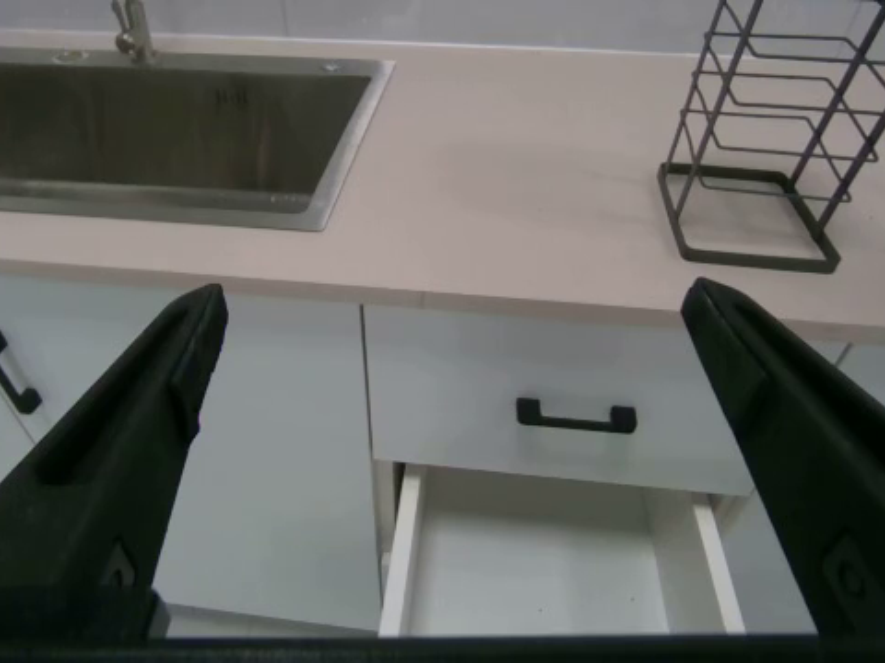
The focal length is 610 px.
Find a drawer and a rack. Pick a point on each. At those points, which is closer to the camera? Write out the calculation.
Drawer: at (531, 555), depth ≈ 72.0 cm
Rack: at (806, 70), depth ≈ 84.6 cm
Comparison: 72.0 < 84.6
Answer: drawer
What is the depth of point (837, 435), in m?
0.086
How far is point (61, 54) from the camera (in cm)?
85.3
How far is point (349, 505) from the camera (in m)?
0.663
